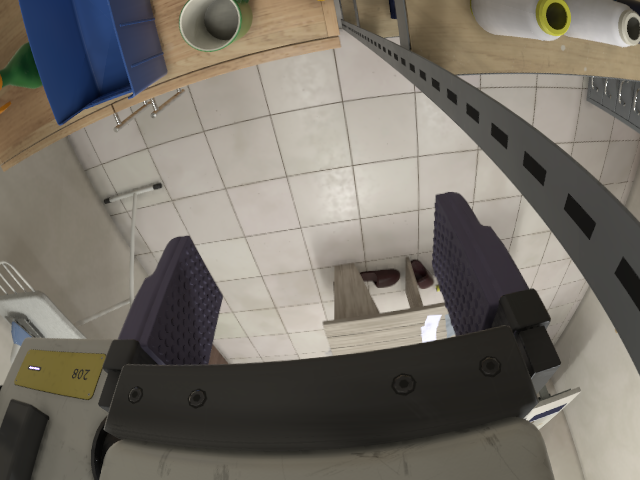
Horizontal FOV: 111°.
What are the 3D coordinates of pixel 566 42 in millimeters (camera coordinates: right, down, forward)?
(304, -244, 275)

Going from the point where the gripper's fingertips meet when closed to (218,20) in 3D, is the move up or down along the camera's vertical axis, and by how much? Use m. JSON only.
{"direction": "up", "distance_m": 0.321}

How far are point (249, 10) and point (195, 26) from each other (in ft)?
0.250

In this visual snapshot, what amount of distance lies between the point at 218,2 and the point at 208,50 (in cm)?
10.9

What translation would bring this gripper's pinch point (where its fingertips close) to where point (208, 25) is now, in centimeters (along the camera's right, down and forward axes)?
(-16.0, -31.6, 26.0)

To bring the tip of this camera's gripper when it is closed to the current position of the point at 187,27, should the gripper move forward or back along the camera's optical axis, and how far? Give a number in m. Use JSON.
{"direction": "forward", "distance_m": 0.204}

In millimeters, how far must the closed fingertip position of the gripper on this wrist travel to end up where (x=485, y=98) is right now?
136

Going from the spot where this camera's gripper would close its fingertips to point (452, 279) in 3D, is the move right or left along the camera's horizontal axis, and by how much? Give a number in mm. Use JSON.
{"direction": "right", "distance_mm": 47}

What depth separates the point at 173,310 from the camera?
0.103 meters

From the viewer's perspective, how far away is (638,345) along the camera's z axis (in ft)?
0.225

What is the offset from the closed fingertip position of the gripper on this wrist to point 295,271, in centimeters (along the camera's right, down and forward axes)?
(-13.7, 17.4, 172.9)

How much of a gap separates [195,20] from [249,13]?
0.244 feet

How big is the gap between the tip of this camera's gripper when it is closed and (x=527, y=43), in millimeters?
372

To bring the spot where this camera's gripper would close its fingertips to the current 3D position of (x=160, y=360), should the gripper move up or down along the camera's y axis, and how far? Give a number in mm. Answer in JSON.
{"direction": "down", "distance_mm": 33}

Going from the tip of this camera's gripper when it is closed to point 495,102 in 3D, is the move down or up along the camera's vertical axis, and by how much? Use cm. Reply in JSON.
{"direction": "up", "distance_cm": 8.0}

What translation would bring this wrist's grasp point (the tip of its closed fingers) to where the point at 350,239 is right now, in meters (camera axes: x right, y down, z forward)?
(0.160, -0.007, 1.582)

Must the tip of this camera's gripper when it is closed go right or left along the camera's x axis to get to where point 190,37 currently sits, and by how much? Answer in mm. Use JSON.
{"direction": "left", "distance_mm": 162}

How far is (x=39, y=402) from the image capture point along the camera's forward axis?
0.299 meters

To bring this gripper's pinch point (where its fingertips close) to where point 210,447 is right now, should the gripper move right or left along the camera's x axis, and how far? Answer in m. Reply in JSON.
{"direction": "left", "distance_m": 0.021}

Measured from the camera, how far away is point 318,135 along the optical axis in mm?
1342
